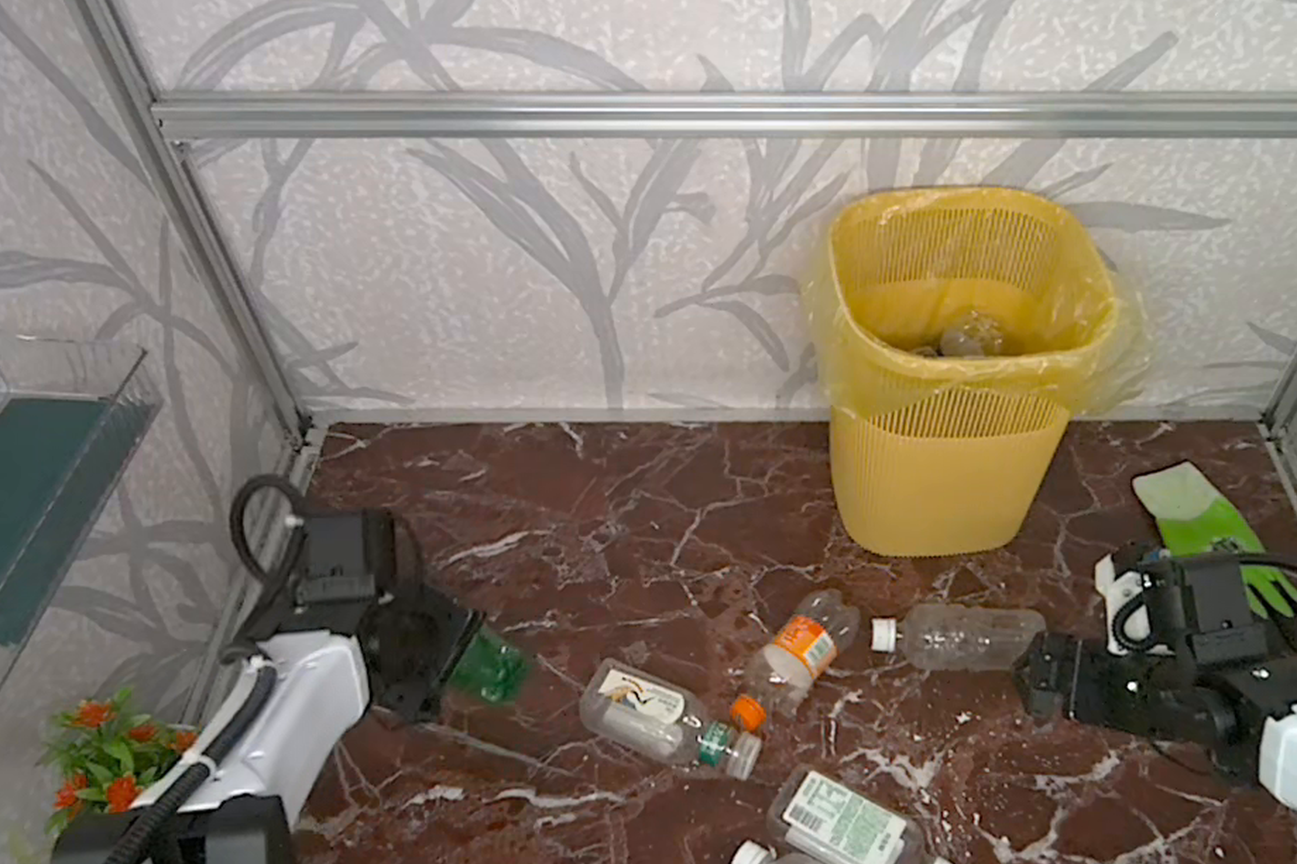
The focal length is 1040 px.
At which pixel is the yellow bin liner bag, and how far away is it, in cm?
(913, 288), 109.7 cm
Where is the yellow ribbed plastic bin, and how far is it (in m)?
(970, 332), 1.081 m
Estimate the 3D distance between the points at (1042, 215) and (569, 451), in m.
0.579
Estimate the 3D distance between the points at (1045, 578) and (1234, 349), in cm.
39.0
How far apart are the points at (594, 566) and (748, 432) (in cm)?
26.1
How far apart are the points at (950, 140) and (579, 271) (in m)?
0.411
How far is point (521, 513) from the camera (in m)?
1.155
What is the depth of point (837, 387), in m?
0.928
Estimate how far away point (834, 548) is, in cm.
112.5
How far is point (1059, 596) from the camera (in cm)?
108.3
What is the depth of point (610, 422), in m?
1.255
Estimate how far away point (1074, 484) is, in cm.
118.3
